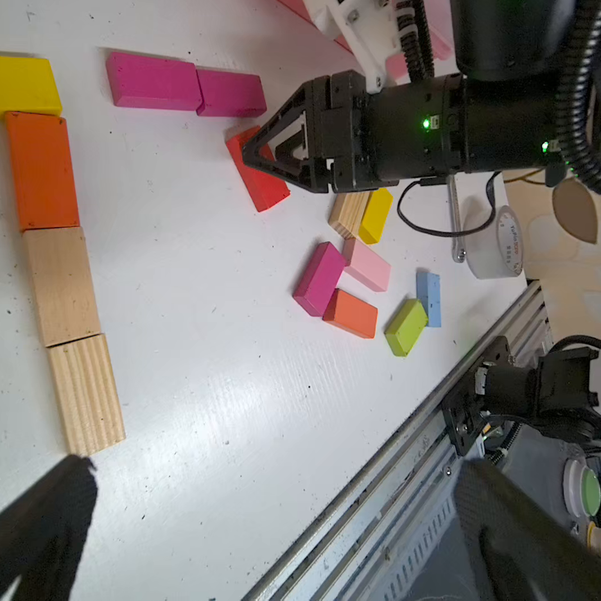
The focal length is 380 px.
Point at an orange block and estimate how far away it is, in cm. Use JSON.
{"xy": [41, 161], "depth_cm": 20.8}
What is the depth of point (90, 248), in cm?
23.2
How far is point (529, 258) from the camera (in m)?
0.705
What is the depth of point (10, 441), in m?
0.198
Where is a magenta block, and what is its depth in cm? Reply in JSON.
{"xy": [232, 93], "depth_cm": 29.5}
